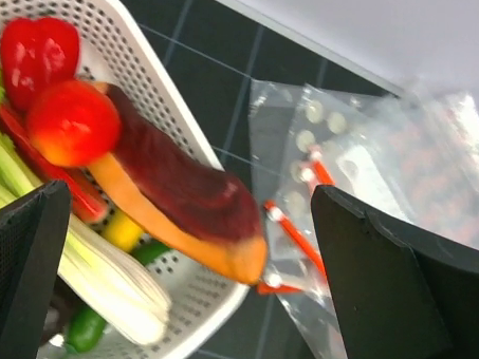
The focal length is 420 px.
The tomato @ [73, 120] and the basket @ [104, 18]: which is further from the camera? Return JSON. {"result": "basket"}
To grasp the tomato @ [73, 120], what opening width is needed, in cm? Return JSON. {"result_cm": 7.1}
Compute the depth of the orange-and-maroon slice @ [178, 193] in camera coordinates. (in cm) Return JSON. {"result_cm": 37.0}
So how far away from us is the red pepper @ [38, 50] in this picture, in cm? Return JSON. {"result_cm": 37.1}
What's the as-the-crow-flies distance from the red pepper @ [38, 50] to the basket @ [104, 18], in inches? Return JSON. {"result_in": 2.8}
